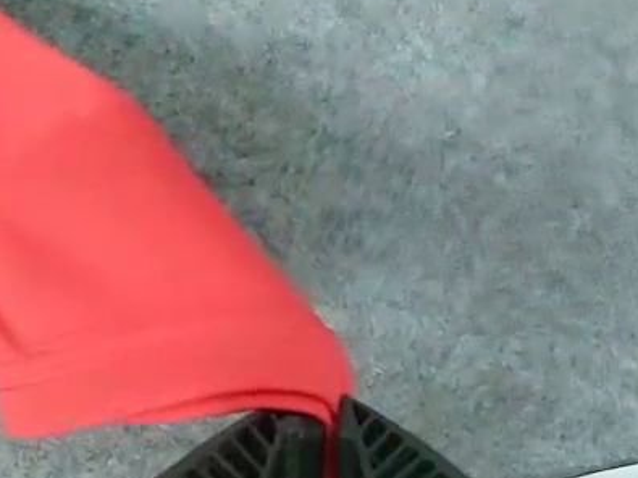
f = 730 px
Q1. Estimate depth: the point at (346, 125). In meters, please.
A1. Its depth is about 0.308 meters.

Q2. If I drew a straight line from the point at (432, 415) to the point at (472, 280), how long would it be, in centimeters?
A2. About 6.2 centimeters, straight-line.

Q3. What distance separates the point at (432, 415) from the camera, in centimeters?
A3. It's about 30.7 centimeters away.

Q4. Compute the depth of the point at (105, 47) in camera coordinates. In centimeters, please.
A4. About 29.1 centimeters.

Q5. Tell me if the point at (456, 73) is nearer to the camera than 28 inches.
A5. Yep

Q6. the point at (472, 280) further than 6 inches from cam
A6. Yep

